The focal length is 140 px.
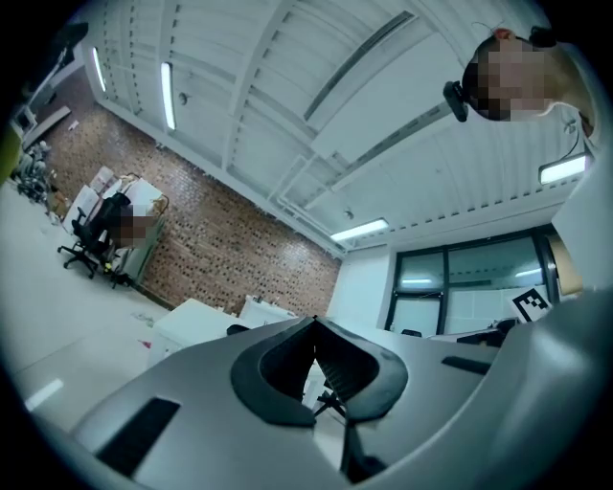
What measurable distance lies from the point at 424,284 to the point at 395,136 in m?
2.34

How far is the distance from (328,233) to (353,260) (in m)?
0.96

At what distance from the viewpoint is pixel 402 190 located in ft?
6.12

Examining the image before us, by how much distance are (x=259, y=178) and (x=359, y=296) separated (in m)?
3.15

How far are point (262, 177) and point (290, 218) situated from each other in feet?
3.33

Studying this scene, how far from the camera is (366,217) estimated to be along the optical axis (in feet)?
8.87

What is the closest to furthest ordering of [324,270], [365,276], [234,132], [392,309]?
[234,132] < [392,309] < [365,276] < [324,270]

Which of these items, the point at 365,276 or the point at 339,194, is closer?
the point at 339,194

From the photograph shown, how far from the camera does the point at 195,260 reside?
2.02 metres

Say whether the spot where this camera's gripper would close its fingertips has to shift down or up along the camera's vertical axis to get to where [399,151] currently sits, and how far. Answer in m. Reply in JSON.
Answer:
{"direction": "up", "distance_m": 1.094}

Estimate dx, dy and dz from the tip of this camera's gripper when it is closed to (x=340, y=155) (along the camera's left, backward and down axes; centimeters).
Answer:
(-36.4, -165.5, -127.3)

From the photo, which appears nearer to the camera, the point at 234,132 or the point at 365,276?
the point at 234,132

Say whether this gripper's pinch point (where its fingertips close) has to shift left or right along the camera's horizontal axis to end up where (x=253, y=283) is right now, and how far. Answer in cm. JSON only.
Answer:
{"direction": "left", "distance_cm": 109.9}

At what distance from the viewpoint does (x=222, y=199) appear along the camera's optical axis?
240.8 cm

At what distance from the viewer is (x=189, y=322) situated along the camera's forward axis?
1.654 feet

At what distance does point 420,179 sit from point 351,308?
257.7 centimetres

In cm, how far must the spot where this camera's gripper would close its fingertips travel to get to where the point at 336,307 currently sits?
331.5

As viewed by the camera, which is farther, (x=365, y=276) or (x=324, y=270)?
(x=324, y=270)

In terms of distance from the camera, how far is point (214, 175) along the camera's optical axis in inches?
91.09

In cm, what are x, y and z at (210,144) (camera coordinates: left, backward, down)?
(198.6, -212.5, -194.7)

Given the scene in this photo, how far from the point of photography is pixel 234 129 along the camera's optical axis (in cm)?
167.4

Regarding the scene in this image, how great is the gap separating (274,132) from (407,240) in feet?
9.40

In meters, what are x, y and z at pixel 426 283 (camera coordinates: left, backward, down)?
(-1.978, -2.107, 0.671)

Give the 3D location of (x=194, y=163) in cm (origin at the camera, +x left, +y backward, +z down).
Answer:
(227.1, -211.4, -158.6)

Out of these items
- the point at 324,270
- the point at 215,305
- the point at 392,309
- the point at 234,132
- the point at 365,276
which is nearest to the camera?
the point at 234,132

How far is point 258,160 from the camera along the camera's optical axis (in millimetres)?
2263

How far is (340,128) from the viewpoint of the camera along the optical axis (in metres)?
1.19
